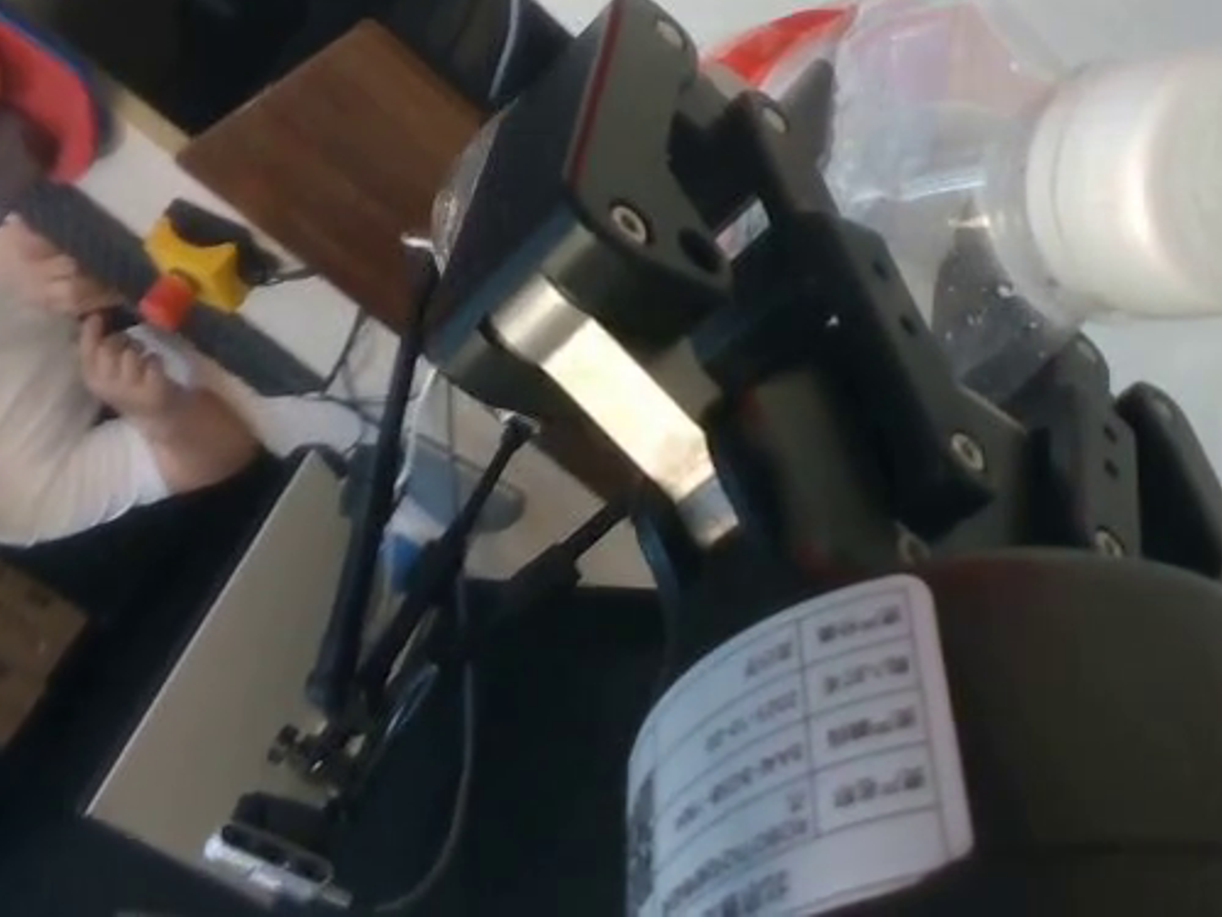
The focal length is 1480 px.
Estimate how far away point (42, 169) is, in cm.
133.1
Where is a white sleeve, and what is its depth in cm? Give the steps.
Pixel: (106, 478)
Opposite edges: (73, 449), (104, 521)
Size in the image = √((104 - 73)² + (521 - 449)²) = 78 px
Physical size ≈ 10.7 cm
Depth = focal length · physical size / size in the image = 1480 · 10.7 / 78 = 203.0 cm
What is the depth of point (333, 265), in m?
1.275
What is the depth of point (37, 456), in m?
1.943
